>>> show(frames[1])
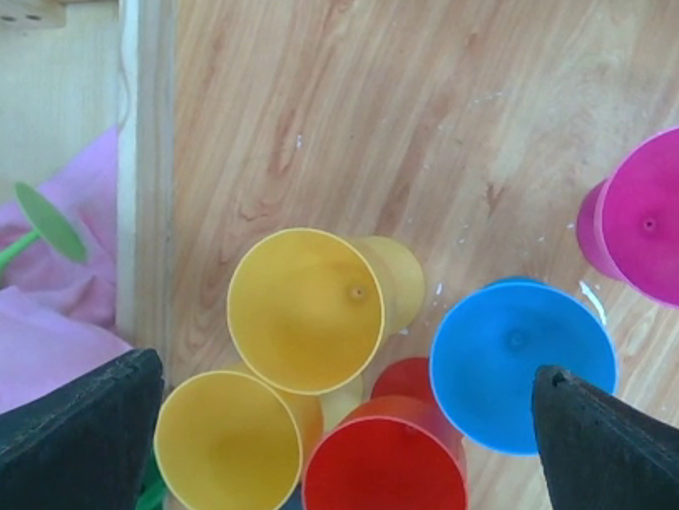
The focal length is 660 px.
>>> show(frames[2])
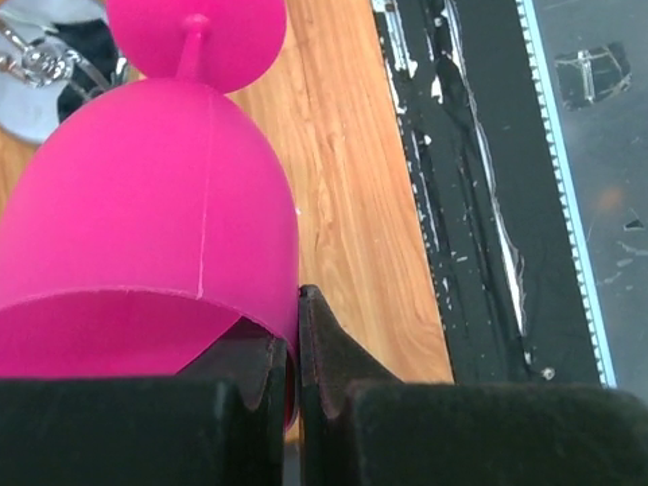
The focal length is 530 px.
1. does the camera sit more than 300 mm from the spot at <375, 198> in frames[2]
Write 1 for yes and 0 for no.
1
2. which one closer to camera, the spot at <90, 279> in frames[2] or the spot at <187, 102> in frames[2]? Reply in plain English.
The spot at <90, 279> in frames[2], by the look of it.
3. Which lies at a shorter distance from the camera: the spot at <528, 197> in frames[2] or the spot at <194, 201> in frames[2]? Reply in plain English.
The spot at <194, 201> in frames[2] is nearer.
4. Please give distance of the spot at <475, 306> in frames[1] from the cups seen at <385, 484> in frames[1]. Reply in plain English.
roughly 134 mm
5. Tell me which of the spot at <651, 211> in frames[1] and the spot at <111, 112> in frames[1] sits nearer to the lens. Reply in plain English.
The spot at <651, 211> in frames[1] sits closer.
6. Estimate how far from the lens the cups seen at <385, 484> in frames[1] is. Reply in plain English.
About 387 mm.
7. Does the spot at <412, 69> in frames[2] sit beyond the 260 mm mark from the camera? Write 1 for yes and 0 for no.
1
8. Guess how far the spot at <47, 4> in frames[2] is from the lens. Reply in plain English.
430 mm, roughly.
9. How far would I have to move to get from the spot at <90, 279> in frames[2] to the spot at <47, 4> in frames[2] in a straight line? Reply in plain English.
Just about 448 mm.
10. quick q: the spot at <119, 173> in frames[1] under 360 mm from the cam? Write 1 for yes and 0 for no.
0
